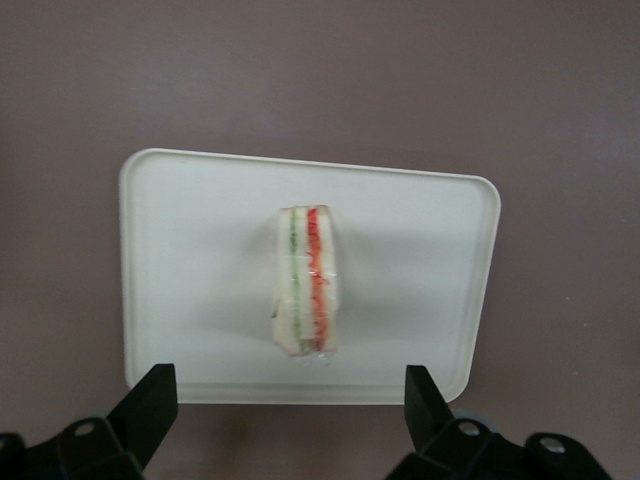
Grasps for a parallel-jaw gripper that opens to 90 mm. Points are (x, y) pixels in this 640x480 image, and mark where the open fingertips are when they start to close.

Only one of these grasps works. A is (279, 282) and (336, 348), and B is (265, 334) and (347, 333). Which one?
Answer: B

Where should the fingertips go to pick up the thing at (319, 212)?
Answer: [[262, 314], [354, 318]]

